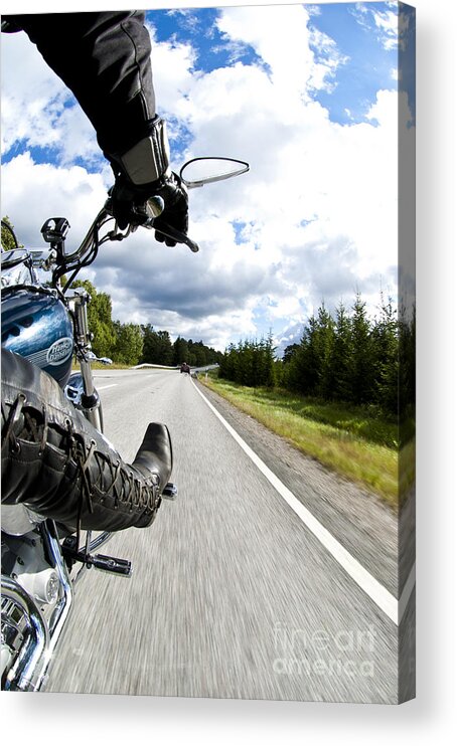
Prompt: Can I get the width of the black glove @ (138,204)? No need to be exact. Don't use digits.
Response: twelve centimetres

Prompt: Of the mirror glass @ (210,170) and the black glove @ (138,204), which is a longer way from the camera?
Response: the mirror glass

Prompt: From where this photo was taken, how far away is the brake lever @ (178,236)? No need to be exact. Don't use digits.
Response: one hundred nineteen centimetres

